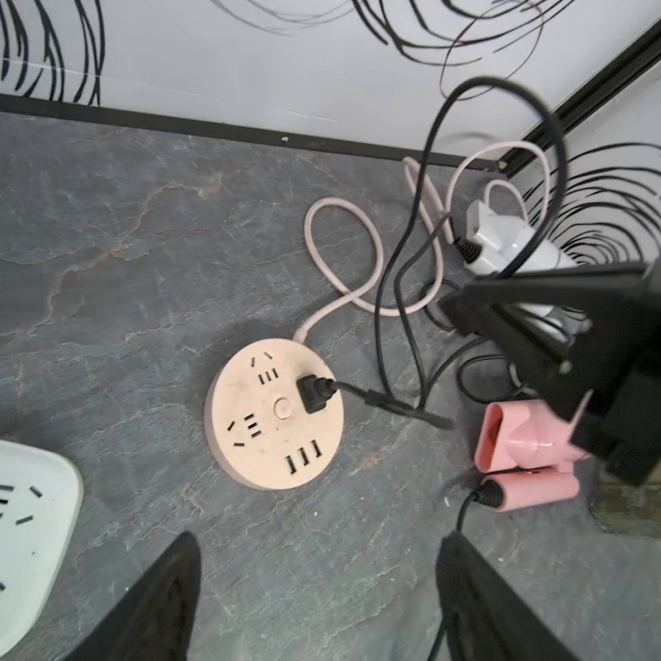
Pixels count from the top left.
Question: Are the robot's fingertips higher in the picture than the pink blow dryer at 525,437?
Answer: No.

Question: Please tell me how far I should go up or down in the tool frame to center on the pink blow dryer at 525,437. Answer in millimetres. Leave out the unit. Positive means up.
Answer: -164

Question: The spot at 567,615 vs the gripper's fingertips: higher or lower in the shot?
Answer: Lower.

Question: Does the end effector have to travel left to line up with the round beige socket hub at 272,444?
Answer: Yes.

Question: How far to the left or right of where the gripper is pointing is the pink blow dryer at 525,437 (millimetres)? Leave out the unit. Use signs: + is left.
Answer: -203

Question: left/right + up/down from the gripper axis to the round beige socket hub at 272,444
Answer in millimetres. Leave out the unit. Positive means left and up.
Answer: (36, -104)

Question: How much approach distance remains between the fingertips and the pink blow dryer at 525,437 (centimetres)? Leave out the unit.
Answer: 22.3

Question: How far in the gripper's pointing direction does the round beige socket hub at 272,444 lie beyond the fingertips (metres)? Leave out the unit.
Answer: 0.148

